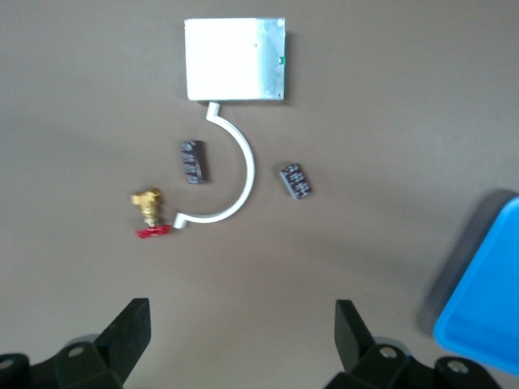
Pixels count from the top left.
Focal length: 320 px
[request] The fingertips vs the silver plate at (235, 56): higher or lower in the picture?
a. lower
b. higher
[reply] a.
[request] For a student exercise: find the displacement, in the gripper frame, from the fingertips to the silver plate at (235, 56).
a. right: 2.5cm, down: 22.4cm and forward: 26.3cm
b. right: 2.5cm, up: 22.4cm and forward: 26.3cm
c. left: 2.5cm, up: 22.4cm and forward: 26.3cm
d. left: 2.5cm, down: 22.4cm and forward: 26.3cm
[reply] c.
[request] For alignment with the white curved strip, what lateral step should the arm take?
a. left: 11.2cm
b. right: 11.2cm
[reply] a.
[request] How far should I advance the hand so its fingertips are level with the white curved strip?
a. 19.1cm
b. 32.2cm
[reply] b.
